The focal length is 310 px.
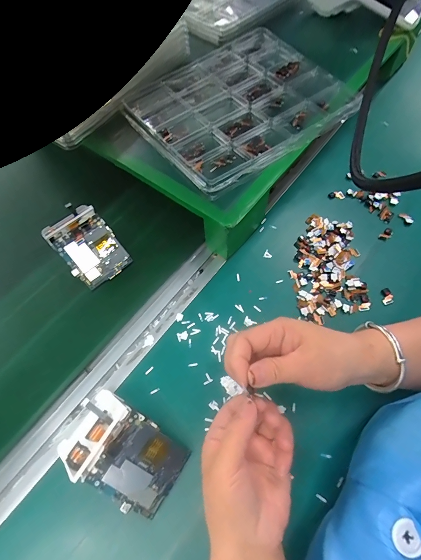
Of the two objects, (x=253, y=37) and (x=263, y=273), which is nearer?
(x=263, y=273)

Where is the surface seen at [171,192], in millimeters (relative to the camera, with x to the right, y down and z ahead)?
(-49, -111, 390)

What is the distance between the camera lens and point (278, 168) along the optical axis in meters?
0.41

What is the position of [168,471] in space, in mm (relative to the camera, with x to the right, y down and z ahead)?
(-42, 193, 311)

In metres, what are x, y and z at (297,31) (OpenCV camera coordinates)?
(0.169, -0.483, 0.599)

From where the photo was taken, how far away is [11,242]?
0.66 m

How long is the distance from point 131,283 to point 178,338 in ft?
0.44

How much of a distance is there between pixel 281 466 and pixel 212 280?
0.24 meters

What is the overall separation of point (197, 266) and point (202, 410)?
0.19m

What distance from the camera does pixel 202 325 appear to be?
1.309 ft

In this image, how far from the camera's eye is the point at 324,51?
0.60 m

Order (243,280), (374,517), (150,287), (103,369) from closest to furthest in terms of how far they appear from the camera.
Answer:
(374,517) → (103,369) → (243,280) → (150,287)

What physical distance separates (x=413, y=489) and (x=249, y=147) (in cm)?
38.3

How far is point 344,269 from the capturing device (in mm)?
424

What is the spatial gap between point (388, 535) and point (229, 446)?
112mm

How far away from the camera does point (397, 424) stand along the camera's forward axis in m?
0.24

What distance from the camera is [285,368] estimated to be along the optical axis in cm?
25.0

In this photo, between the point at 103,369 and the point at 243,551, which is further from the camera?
the point at 103,369

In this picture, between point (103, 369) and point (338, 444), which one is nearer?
point (338, 444)

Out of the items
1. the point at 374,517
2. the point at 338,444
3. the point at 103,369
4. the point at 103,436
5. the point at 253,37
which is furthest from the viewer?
the point at 253,37

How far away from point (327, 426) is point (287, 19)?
0.70 m

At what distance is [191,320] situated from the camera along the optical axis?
1.313 ft

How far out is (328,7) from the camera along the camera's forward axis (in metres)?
0.57
